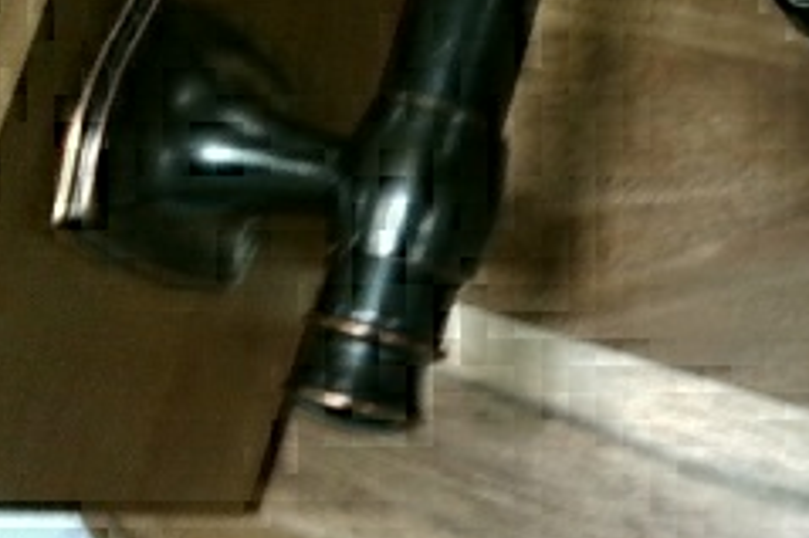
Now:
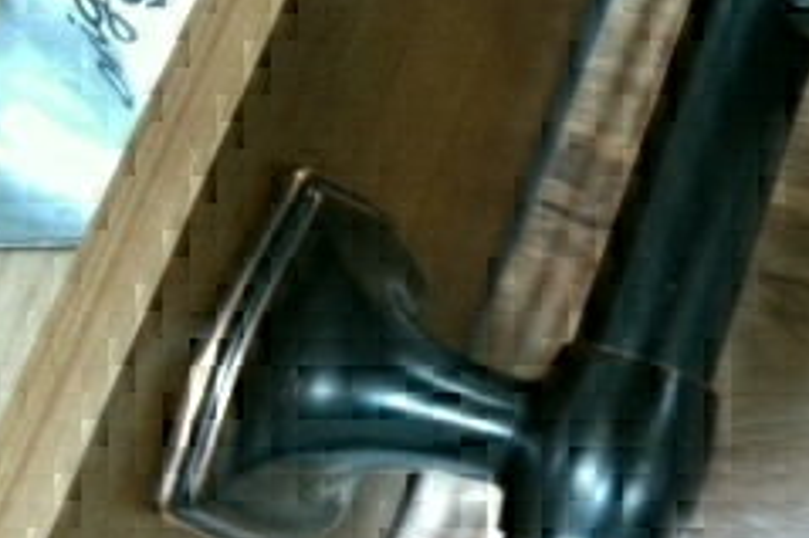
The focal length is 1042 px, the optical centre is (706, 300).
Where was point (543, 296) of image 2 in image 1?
hidden
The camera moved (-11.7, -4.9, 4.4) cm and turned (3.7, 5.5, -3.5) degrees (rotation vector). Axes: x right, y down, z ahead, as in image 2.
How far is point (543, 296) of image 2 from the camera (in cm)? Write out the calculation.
In image 1: hidden, so can't triangulate
Depth ~ 22.3 cm
